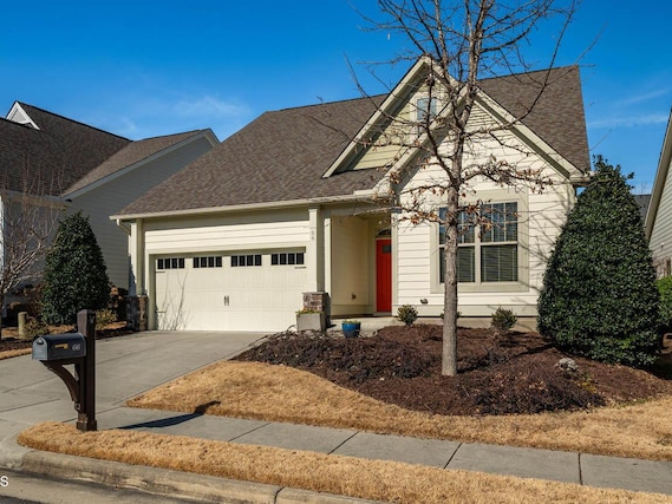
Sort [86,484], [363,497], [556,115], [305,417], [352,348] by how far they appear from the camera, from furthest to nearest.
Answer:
[556,115], [352,348], [305,417], [86,484], [363,497]

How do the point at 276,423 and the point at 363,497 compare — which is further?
the point at 276,423

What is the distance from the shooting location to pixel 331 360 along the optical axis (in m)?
9.91

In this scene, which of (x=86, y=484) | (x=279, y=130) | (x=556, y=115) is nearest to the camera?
(x=86, y=484)

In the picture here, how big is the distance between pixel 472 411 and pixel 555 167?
672 cm

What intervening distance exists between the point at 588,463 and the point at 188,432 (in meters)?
4.58

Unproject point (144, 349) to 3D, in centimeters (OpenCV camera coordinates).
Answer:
(-426, 219, 1324)

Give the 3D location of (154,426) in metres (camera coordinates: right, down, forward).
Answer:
(-2.33, 2.24, 7.60)

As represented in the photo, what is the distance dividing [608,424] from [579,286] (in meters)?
3.20

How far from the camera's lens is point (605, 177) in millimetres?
10410

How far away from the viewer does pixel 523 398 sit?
780 cm

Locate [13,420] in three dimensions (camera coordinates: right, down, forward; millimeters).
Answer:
(-4335, 2272, 8018)

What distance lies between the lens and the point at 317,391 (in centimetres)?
867

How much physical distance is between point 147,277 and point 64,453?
11.2 m

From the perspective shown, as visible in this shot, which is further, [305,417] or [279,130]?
[279,130]

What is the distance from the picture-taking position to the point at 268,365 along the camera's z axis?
1023 centimetres

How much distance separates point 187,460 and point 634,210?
8296mm

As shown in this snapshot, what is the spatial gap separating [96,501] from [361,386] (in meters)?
4.22

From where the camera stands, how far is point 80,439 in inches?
266

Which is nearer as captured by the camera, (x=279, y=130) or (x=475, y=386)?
(x=475, y=386)

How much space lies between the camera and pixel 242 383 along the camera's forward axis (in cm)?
935

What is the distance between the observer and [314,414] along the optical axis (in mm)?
7823

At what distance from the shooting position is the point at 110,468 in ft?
19.7
